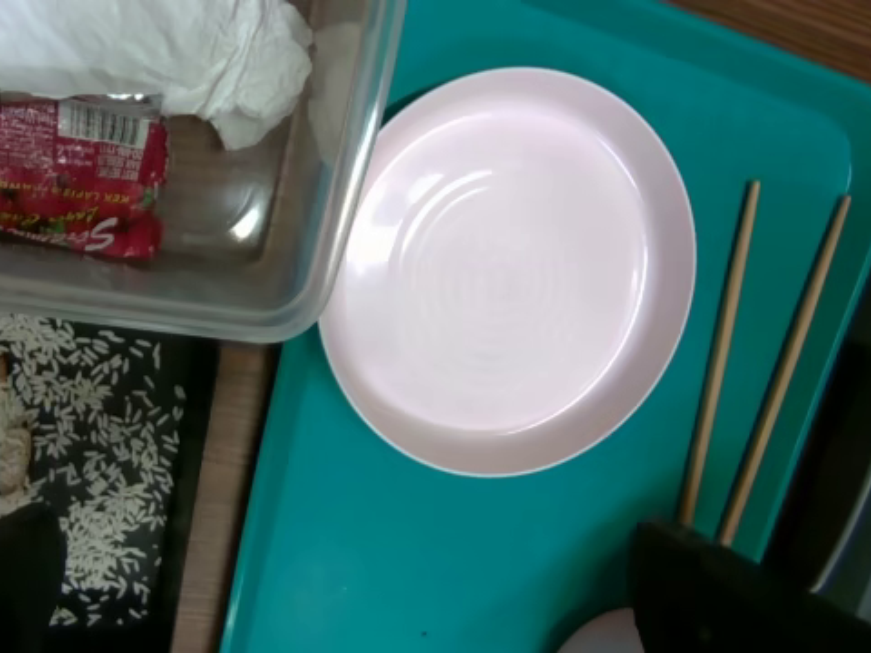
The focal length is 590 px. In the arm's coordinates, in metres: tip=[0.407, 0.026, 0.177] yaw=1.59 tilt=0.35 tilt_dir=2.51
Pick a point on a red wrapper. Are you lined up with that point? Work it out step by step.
Red wrapper: pixel (42, 165)
Going straight down, the gripper lands at: (260, 333)
Gap right in the picture ~ -0.083 m
Gap up in the picture ~ 0.071 m
Picture right, in the arm's axes = (cos(yaw), sin(yaw)) = (cos(1.59), sin(1.59)) = (-0.019, 1.000)
Picture up, in the arm's axes = (-sin(yaw), cos(yaw)) = (-1.000, -0.019)
Move = gap right * picture right + gap up * picture up = -0.083 * (-0.019, 1.000) + 0.071 * (-1.000, -0.019) = (-0.069, -0.084) m
New position = tip + move = (0.407, 0.026) + (-0.069, -0.084) = (0.338, -0.058) m
Length of the move = sqrt((-0.069)**2 + (-0.084)**2) = 0.109 m
Lined up (within 0.02 m)? 0.109 >= 0.02, so no
